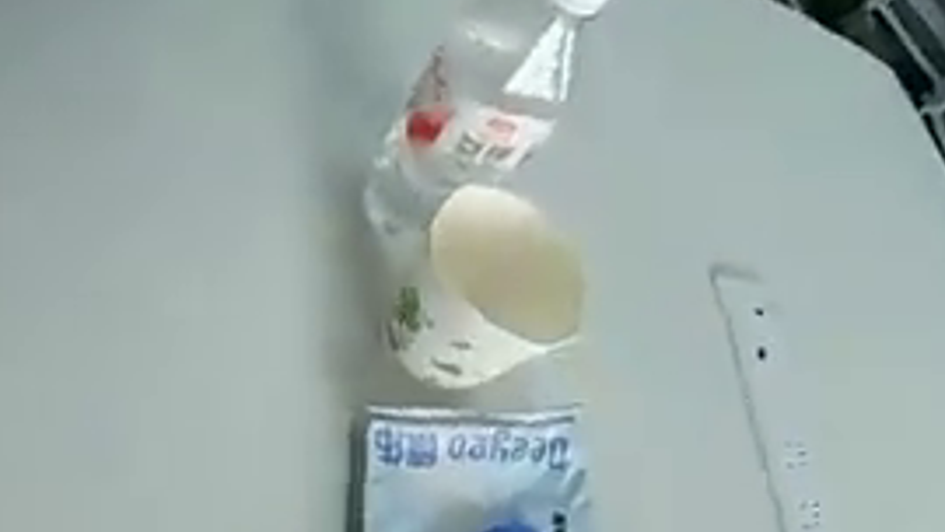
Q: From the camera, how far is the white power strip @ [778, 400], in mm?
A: Maybe 434 millimetres.
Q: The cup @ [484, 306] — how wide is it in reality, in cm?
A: Roughly 6.7 centimetres.
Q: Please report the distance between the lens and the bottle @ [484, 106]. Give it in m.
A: I'd estimate 0.289 metres.
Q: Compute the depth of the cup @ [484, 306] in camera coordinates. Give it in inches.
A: Looks like 11.2 inches.
